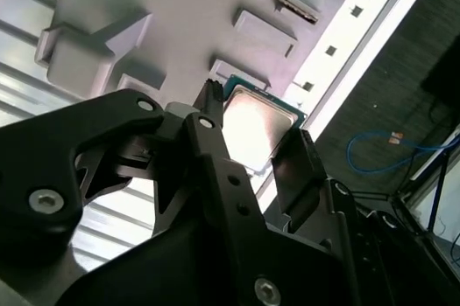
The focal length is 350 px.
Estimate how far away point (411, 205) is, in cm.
130.8
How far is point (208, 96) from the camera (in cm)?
13.6
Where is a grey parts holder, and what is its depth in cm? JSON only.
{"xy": [243, 7], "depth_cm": 29.9}
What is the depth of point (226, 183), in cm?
8.5
